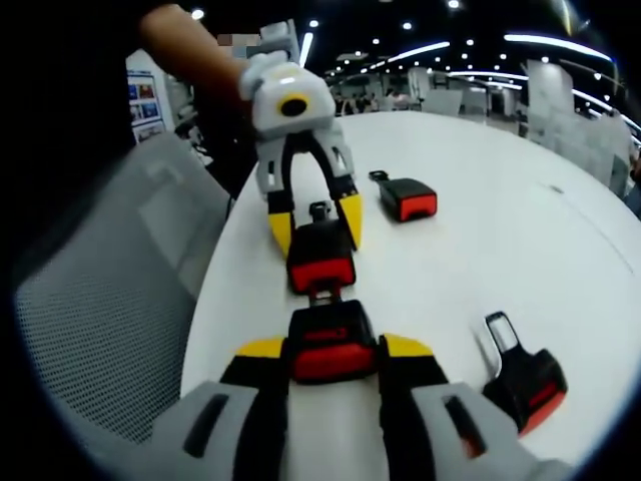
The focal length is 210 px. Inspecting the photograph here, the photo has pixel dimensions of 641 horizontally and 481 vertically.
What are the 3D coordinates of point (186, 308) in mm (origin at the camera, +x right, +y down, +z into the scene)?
(-150, 66, 182)

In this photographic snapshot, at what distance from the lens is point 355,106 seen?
3.92 m

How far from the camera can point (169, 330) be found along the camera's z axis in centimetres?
14.8

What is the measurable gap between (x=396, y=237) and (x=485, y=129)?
0.97 metres

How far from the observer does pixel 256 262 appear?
0.21 meters

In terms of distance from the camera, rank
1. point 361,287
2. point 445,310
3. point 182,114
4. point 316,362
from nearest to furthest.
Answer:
point 316,362 < point 445,310 < point 361,287 < point 182,114

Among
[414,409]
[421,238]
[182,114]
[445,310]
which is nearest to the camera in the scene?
[414,409]

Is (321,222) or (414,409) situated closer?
(414,409)

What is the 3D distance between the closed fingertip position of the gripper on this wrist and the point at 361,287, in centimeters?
5.0

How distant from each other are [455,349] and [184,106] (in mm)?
2671

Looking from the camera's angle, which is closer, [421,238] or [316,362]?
[316,362]

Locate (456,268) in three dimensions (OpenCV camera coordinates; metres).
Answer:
(0.107, 0.018, 0.152)

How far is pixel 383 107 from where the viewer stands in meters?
3.86

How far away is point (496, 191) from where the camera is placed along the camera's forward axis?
0.23 meters

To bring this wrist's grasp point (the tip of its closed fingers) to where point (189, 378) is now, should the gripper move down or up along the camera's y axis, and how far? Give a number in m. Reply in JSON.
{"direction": "down", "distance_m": 0.037}

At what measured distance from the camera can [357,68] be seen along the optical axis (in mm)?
4236

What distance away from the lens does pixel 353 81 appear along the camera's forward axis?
176.92 inches

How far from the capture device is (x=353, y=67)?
4.23 m

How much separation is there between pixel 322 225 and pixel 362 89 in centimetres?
623.6

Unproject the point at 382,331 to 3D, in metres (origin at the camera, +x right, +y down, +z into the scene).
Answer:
(0.035, 0.055, 0.126)

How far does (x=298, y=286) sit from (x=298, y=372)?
67 millimetres

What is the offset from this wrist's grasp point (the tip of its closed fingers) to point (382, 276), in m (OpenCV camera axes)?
(0.039, -0.038, 0.037)

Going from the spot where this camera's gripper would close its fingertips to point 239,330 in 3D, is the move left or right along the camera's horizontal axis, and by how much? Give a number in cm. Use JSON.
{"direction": "left", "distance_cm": 7.2}

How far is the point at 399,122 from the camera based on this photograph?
835mm

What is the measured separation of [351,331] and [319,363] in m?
0.02

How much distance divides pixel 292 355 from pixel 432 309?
0.10 m

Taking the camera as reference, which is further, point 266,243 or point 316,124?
point 266,243
